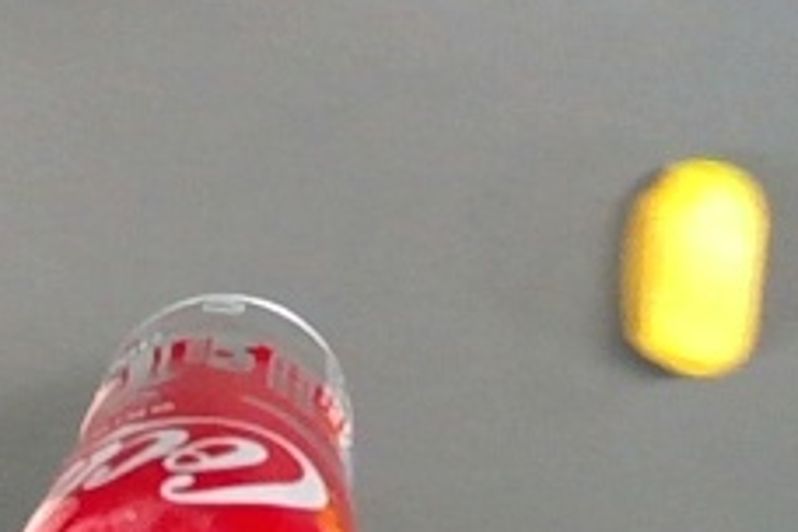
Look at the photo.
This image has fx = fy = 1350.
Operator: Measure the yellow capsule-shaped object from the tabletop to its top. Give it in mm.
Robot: About 48 mm.
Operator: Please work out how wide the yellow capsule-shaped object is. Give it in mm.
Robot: About 49 mm.
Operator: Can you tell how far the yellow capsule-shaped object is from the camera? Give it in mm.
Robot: About 493 mm.
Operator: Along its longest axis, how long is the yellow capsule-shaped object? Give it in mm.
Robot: About 80 mm.
